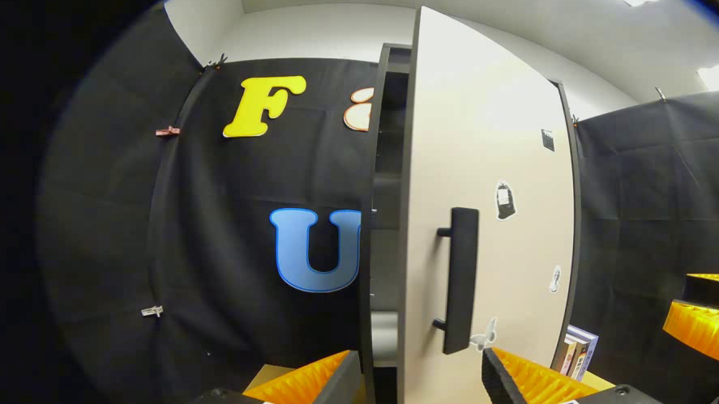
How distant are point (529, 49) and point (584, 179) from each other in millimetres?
909

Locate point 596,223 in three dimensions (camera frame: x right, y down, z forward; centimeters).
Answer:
(111.2, 8.4, 85.0)

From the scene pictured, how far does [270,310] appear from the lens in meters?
0.793

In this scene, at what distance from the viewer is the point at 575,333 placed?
0.462 metres

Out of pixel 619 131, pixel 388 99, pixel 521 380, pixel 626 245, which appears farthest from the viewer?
pixel 619 131

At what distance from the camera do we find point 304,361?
772 millimetres

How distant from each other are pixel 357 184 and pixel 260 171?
349mm

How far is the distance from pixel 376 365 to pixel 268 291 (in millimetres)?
564

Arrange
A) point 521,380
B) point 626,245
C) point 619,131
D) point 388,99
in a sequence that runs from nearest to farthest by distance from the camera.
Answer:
point 521,380
point 388,99
point 626,245
point 619,131

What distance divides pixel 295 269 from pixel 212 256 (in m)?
0.319

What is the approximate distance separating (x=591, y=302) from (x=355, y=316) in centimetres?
109.6

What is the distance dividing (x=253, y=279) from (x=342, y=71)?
0.959 m

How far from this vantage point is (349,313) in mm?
801

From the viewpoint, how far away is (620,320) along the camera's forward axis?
56.7cm

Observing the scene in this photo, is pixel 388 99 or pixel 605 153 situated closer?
pixel 388 99

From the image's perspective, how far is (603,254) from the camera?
77.2 cm

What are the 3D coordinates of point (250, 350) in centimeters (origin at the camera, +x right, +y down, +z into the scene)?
(-46.0, 60.5, 77.5)

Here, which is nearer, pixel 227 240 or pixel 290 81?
pixel 227 240

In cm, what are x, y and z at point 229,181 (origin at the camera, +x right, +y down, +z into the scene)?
(-46.8, -9.2, 84.7)

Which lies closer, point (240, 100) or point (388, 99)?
point (388, 99)

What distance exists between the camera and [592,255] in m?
0.835

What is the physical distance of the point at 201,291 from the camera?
0.781 m

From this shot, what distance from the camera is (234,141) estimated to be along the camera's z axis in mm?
872
